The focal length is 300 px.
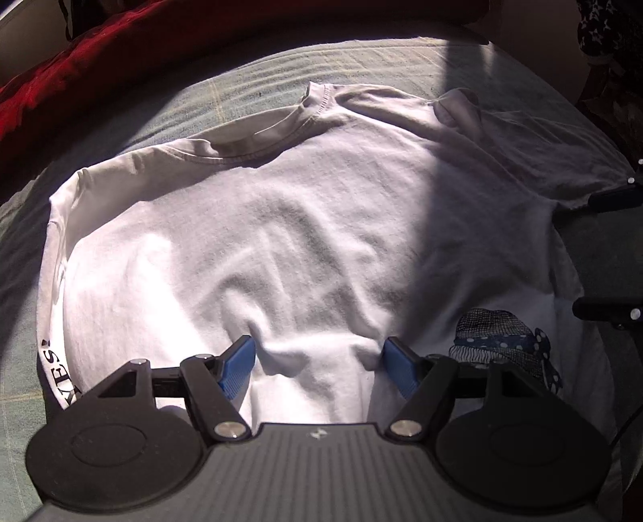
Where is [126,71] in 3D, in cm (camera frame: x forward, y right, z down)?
(32.3, -30.6, -31.7)

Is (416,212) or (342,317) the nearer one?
(342,317)

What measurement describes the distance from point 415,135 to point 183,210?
21.3 cm

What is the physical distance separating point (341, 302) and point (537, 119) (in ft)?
1.196

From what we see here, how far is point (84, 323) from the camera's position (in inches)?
5.82

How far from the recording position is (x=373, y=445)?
2.14 inches

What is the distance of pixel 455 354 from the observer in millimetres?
157

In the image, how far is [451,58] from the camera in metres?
0.357

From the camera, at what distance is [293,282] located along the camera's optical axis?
185mm

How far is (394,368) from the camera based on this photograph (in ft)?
0.421

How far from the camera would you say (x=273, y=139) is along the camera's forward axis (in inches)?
9.46

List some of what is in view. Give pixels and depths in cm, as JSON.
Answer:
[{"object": "white T-shirt", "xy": [306, 225], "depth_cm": 20.2}]

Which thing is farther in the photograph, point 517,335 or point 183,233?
point 183,233

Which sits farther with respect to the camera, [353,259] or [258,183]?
[258,183]

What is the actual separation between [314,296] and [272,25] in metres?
0.473

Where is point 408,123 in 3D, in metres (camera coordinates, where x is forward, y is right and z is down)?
(0.251, 0.085, -0.138)

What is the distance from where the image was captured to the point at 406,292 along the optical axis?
178mm

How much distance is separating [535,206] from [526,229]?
1.23 inches
